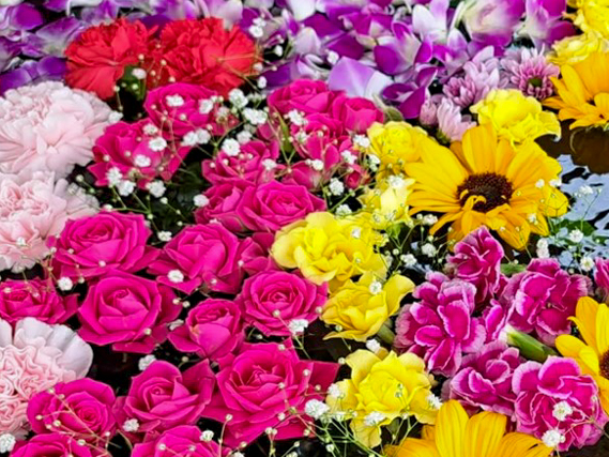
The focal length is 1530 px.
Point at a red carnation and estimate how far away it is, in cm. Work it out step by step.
Location: (202, 55)
Endpoints: (151, 55), (261, 56)
Span in the image = sqrt((261 - 151)**2 + (56 - 55)**2) = 110 px
Real span ~ 6.1 cm
Distance = focal length * real span / span in the image = 1530 * 6.1 / 110 = 84.8 cm
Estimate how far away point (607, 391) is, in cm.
66.3
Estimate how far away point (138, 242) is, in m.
0.72
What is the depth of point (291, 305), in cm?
69.1
